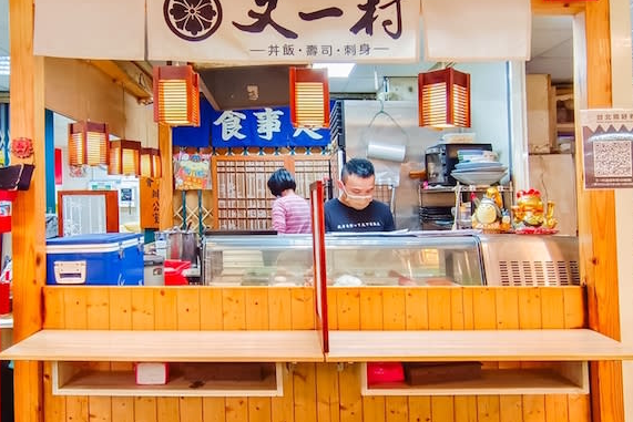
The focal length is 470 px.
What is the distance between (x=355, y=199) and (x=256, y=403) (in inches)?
73.3

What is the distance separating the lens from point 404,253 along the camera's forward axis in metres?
2.74

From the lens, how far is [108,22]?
2263 millimetres

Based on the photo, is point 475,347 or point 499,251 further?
point 499,251

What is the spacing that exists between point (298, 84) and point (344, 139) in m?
3.21

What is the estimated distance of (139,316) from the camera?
2303 millimetres

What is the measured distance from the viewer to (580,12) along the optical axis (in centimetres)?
273

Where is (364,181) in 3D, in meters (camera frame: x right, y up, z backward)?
(0.35, 0.22, -3.72)

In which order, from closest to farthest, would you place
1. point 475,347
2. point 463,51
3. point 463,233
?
point 475,347 < point 463,51 < point 463,233

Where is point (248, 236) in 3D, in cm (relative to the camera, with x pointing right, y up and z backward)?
(-42, -16, -284)

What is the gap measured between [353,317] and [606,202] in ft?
4.65

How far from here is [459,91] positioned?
294 centimetres

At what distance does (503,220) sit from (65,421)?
2706 mm

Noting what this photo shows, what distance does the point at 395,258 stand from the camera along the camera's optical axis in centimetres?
274

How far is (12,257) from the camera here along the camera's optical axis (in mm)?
2219

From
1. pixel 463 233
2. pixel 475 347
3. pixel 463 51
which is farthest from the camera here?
pixel 463 233

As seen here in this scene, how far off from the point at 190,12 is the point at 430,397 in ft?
7.59

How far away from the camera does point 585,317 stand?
8.45 ft

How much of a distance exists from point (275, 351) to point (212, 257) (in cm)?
92

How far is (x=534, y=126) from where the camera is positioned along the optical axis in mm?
5609

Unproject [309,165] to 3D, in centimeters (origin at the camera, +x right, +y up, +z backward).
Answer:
(-12, 62, -659)

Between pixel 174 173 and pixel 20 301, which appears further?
pixel 174 173
